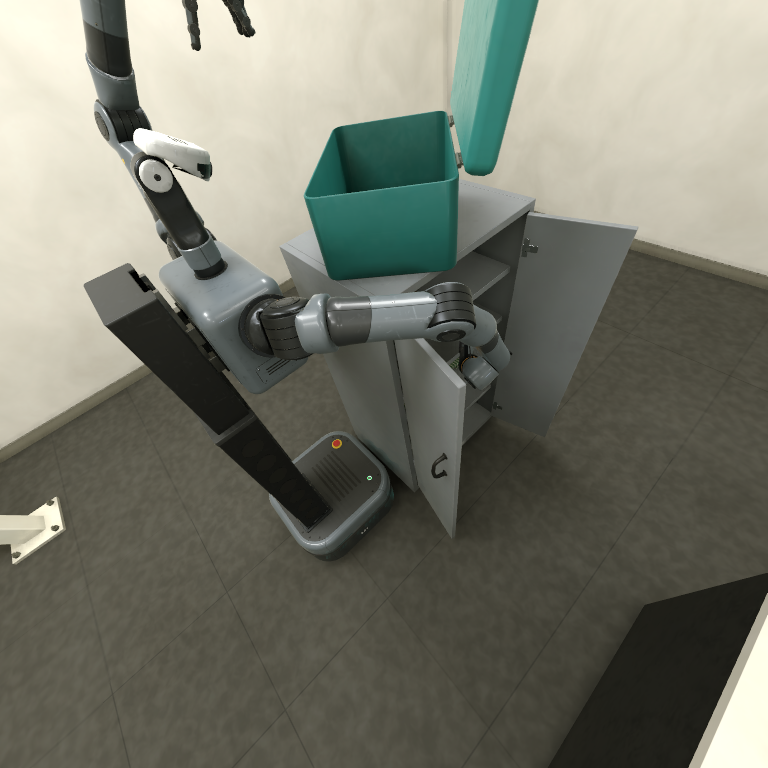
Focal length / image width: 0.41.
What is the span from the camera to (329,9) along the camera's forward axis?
205.1cm

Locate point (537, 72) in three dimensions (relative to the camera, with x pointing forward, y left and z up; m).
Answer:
(2.344, -1.050, 2.130)

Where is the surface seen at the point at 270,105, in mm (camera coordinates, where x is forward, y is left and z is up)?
(2106, 697, 1711)

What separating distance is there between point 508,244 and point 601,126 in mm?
1997

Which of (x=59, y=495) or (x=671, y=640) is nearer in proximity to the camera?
(x=671, y=640)

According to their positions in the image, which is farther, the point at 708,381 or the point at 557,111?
the point at 557,111

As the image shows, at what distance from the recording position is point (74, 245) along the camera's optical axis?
72.67 inches

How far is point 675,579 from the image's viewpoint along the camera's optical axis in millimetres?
1303

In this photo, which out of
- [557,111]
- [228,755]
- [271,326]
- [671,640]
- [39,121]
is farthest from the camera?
[557,111]

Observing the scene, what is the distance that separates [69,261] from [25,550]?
4.975 feet

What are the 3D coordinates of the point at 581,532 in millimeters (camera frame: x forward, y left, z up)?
(1446, -833, -626)

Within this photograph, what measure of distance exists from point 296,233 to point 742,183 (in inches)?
110.34

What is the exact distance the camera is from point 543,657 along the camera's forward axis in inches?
47.99

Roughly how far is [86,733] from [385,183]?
223.1cm

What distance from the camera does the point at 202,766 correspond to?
1.170m

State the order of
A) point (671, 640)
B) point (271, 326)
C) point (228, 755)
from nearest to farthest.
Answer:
point (271, 326) → point (671, 640) → point (228, 755)

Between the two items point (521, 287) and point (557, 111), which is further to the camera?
point (557, 111)

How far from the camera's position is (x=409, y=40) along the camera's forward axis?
8.075 feet

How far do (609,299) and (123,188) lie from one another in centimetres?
297.4

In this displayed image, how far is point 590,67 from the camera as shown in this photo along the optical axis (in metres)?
2.128

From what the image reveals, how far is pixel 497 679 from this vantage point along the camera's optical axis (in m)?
1.200

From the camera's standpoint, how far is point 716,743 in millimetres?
567

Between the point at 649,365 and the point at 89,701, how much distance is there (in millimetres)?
2993
